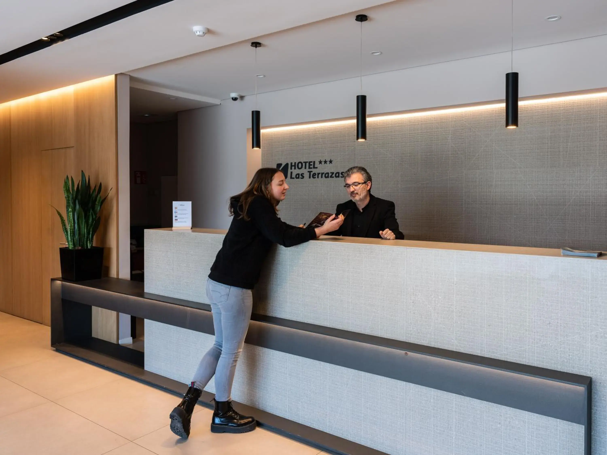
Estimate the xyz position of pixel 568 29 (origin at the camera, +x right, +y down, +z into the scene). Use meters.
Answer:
(2.03, -1.52, 3.87)

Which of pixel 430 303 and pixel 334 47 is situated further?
pixel 334 47

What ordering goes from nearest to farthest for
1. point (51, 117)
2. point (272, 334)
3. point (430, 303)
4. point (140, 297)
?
1. point (430, 303)
2. point (272, 334)
3. point (140, 297)
4. point (51, 117)

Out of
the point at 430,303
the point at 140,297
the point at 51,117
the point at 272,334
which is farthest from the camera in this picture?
the point at 51,117

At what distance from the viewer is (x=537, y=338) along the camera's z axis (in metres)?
2.29

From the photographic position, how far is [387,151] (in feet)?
17.6

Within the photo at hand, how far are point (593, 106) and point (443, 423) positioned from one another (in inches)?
123

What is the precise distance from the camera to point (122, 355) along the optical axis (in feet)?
15.4

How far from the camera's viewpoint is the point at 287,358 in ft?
10.5

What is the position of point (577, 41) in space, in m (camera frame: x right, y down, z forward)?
(2.24, -1.51, 4.10)

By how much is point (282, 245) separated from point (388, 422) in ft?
3.78

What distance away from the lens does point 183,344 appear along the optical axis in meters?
3.87

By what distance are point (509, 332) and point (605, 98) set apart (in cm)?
281

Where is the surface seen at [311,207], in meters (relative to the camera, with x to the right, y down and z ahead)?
(0.09, -0.24, 6.01)

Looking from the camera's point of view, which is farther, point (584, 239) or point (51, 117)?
point (51, 117)

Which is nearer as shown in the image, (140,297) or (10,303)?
(140,297)

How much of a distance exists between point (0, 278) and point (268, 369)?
5.29m

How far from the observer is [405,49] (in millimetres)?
4414

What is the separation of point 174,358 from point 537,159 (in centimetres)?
354

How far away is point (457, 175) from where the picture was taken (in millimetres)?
4910

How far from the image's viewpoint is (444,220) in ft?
16.4

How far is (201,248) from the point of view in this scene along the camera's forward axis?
12.0 feet

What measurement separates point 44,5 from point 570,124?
4136 millimetres
